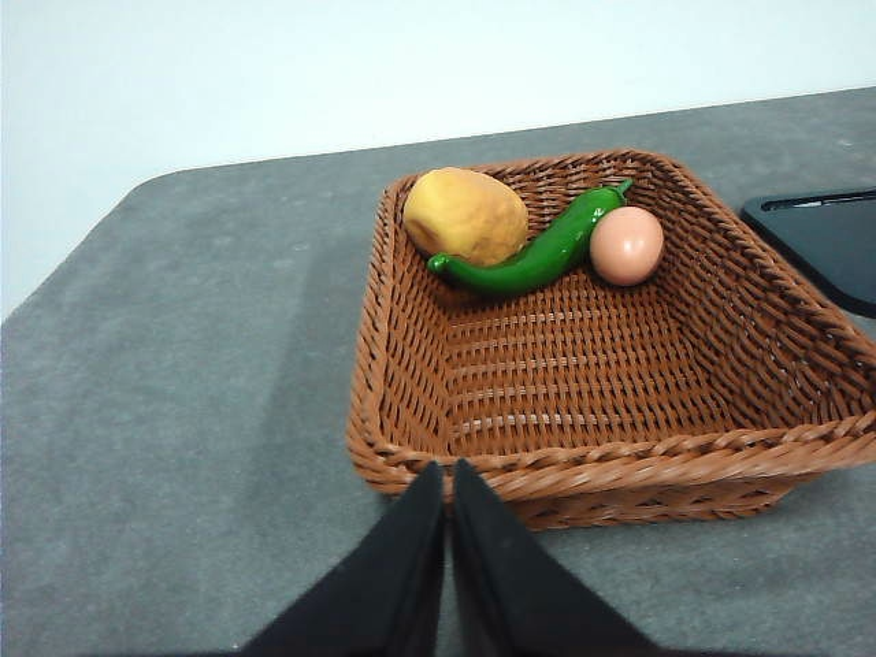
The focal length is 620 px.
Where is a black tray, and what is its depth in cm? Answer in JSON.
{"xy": [823, 240], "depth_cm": 42.3}
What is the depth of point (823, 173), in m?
0.528
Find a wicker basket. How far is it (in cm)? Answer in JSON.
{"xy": [574, 471], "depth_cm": 19.6}
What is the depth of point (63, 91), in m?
0.644
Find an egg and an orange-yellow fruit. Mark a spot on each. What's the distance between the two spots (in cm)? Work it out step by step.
Egg: at (628, 245), depth ≈ 36.0 cm
Orange-yellow fruit: at (466, 215), depth ≈ 34.9 cm
Offset across the image ≈ 9.6 cm
Depth offset = 36.0 - 34.9 = 1.1 cm
Straight-line distance = √(offset across the image² + depth offset²) = √(9.6² + 1.1²) = 9.7 cm
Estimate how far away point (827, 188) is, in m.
0.503
